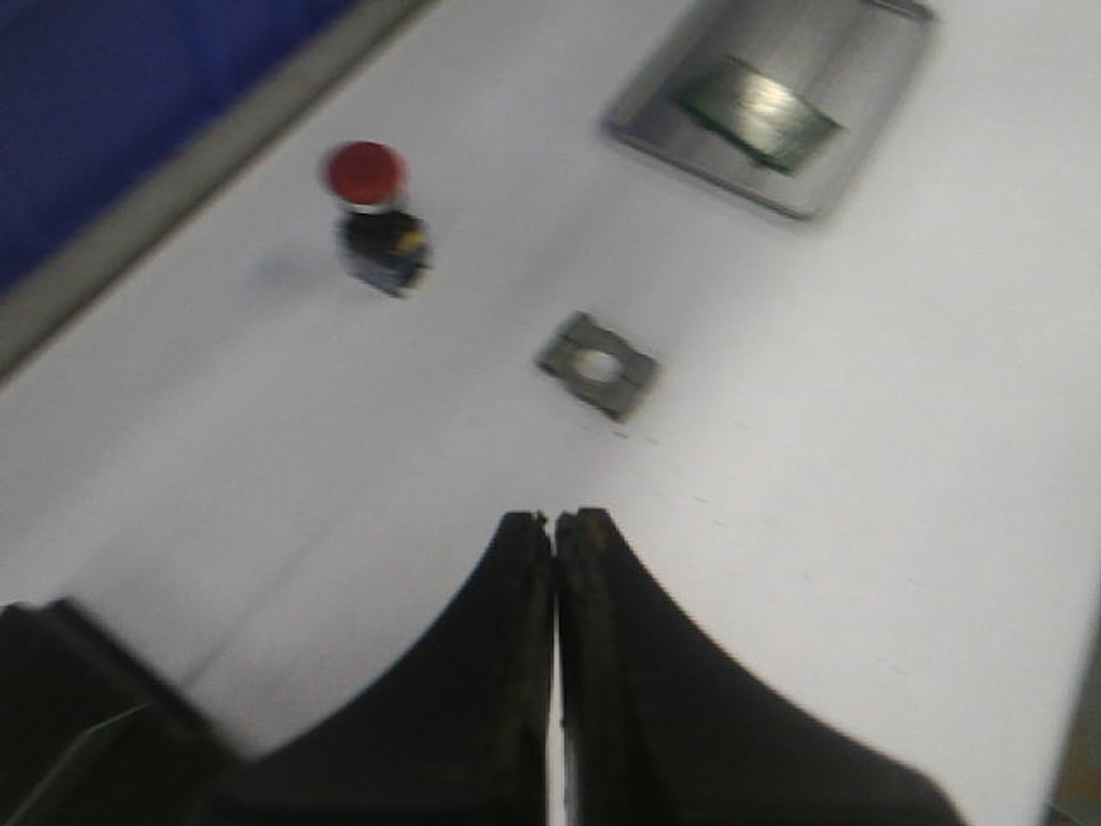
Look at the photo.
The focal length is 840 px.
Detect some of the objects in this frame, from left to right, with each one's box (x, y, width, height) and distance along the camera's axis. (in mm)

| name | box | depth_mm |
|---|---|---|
| blue bin | [0, 0, 353, 291] | 405 |
| small jar with red lid | [325, 141, 103, 155] | 433 |
| gray metal tray | [606, 0, 328, 219] | 578 |

